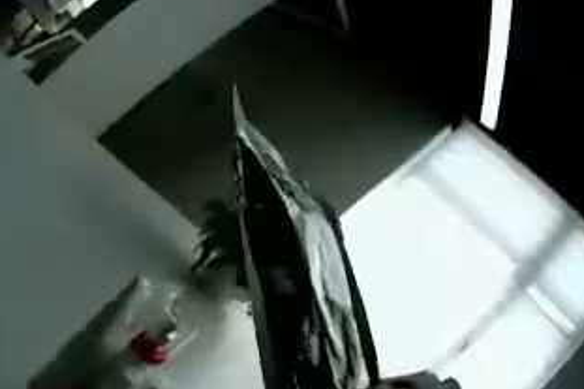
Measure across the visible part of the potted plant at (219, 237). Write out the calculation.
True size ≈ 28.7 cm
Edges: (219, 200), (219, 297)
Size in the image = 297 - 200 = 97 px
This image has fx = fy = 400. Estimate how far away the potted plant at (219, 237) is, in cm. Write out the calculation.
Distance = focal length · true size / size in the image = 400 · 28.7 / 97 = 118.4 cm
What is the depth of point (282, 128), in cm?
315.0
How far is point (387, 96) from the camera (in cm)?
308.3
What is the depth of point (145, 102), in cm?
337.1
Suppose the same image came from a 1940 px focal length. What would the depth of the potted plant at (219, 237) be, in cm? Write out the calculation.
Distance = focal length · true size / size in the image = 1940 · 28.7 / 97 = 574.0 cm
